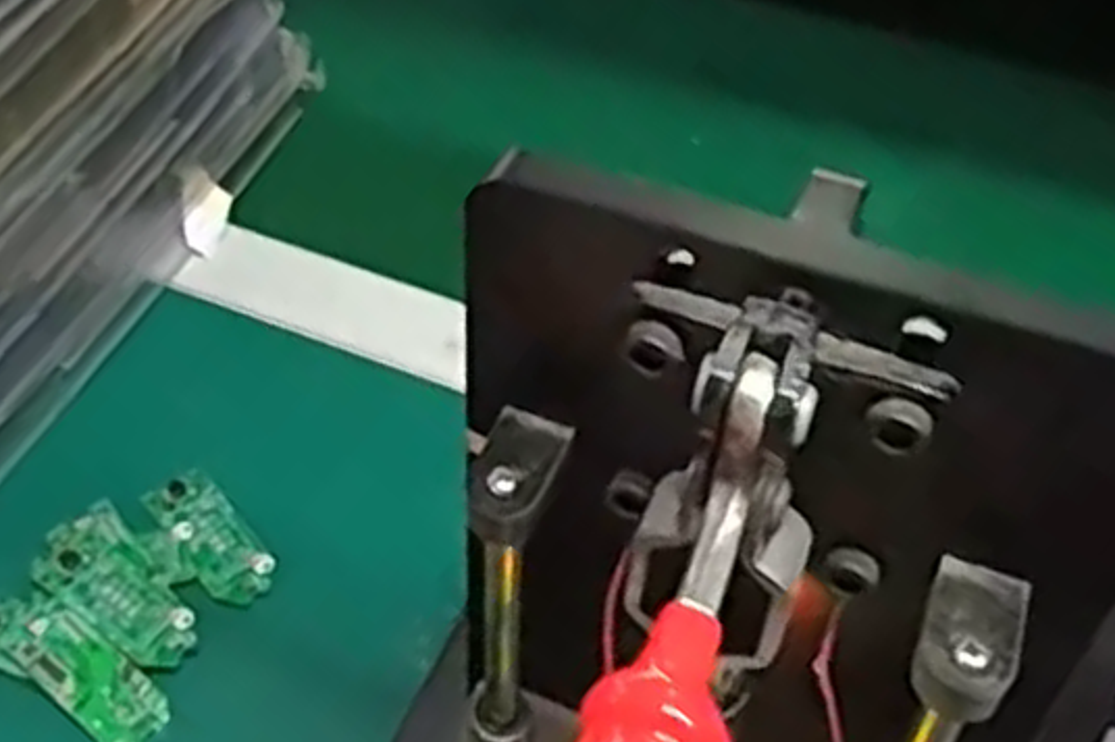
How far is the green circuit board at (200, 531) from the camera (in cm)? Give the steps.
Endpoints: (157, 487), (249, 605)
True size ≈ 5.2 cm
Size in pixels = sqrt((249 - 157)^2 + (605 - 487)^2) = 150 px
Focal length ≈ 1360 px
Distance from the camera = focal length * true size / size in pixels = 1360 * 5.2 / 150 = 47.1 cm
